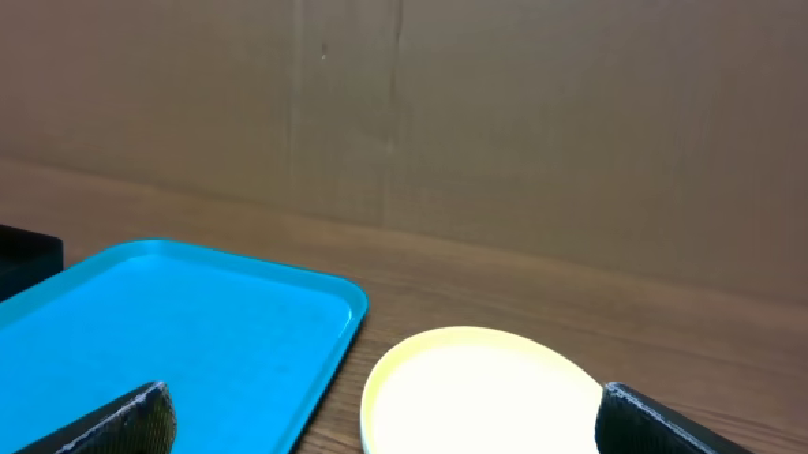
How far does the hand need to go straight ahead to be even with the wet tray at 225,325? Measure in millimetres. Approximately 270 mm
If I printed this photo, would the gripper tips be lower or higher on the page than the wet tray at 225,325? Lower
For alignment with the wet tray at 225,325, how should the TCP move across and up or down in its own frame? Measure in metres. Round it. Left 0.15 m, then down 0.17 m
